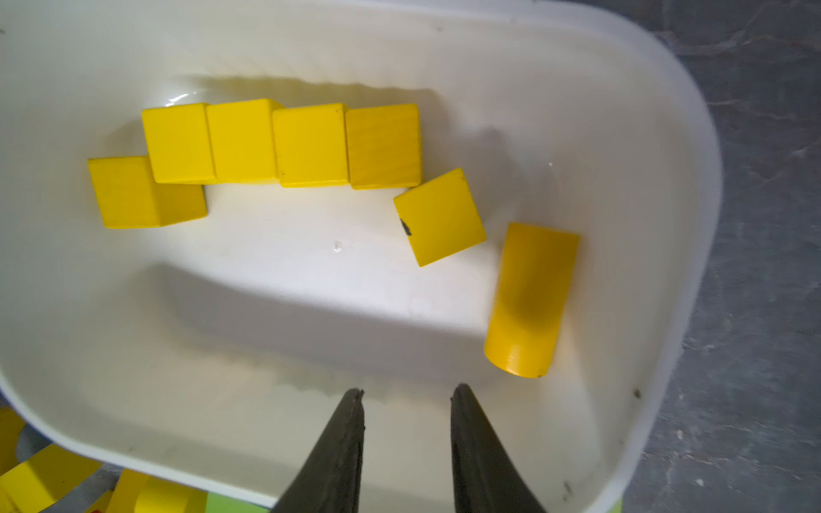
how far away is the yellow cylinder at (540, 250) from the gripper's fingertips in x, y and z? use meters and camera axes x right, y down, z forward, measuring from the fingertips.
0.057, -0.050, 0.027
